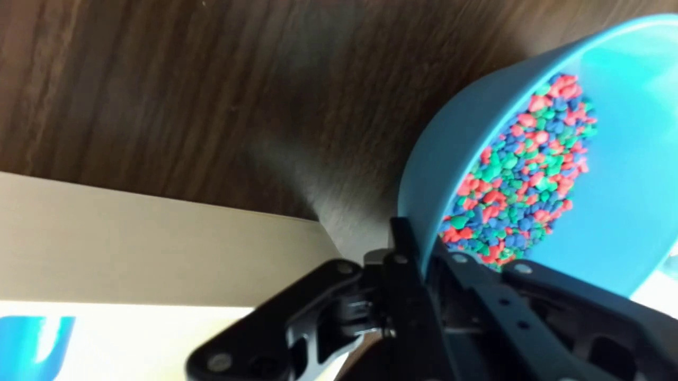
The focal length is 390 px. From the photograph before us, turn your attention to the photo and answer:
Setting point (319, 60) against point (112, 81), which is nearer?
point (112, 81)

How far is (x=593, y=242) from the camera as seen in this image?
0.231m

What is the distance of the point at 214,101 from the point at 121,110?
3.1 cm

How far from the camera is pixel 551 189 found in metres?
0.225

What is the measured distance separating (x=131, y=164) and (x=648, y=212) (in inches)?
10.23

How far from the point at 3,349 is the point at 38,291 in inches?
2.77

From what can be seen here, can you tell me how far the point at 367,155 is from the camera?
0.188 meters

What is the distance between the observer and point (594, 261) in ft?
0.755

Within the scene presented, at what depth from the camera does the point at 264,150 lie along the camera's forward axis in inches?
6.53

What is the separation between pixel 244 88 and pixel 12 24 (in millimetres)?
69

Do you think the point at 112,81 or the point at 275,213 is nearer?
the point at 112,81

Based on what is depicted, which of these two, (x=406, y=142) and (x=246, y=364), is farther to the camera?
(x=406, y=142)

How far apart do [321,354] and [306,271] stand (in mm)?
44

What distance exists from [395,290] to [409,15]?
114 mm

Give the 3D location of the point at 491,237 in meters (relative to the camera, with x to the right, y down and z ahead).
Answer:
(0.086, 0.026, 0.224)

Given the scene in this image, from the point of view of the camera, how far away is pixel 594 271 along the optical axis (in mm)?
229

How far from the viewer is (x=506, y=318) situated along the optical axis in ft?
0.298

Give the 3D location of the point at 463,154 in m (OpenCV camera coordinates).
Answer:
(0.039, -0.013, 0.126)

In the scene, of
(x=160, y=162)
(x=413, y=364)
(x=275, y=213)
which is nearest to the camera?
(x=413, y=364)

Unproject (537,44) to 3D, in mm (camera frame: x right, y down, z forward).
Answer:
(98, -75, 195)

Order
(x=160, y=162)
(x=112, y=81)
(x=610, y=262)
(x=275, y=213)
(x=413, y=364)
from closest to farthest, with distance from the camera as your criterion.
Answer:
(x=413, y=364) < (x=112, y=81) < (x=160, y=162) < (x=275, y=213) < (x=610, y=262)

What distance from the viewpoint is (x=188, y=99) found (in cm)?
14.3

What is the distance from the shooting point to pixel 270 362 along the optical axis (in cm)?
8.6
